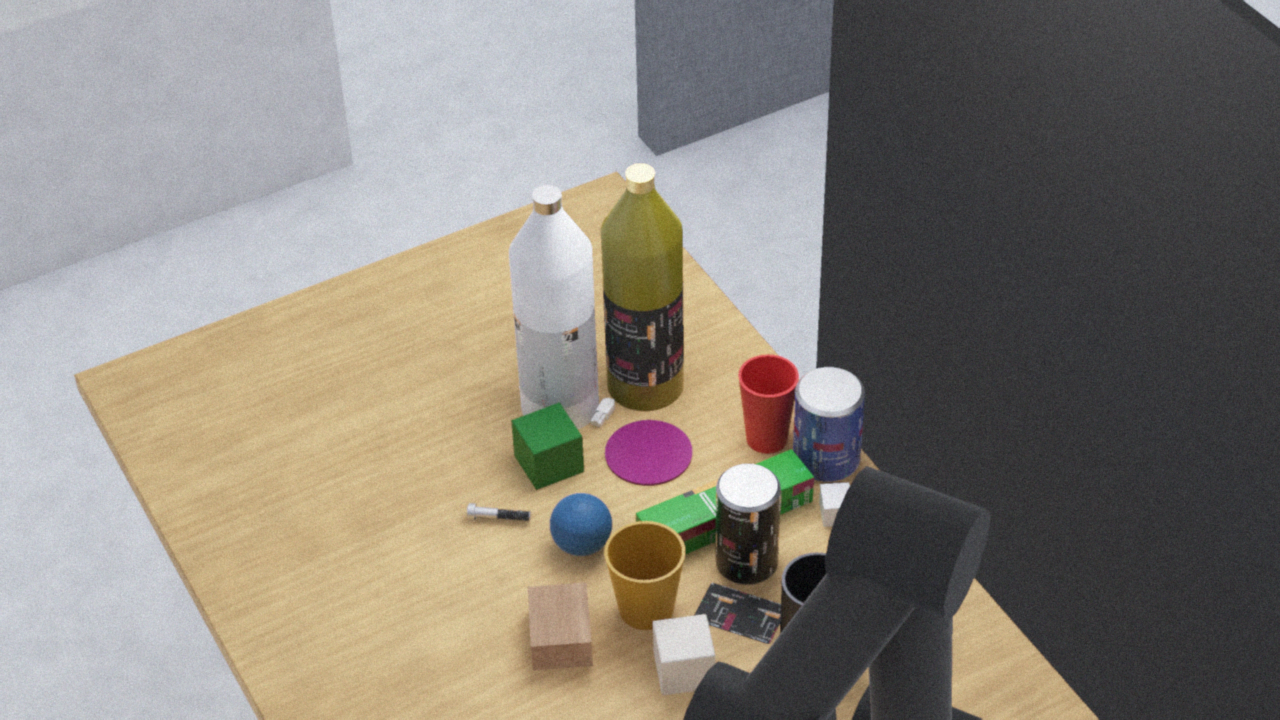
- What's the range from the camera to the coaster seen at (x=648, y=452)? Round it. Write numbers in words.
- Eight feet
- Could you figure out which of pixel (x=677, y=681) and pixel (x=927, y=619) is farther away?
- Pixel (x=677, y=681)
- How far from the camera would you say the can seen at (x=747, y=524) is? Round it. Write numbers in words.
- Eight feet
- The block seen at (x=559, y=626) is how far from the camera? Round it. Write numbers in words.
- Eight feet
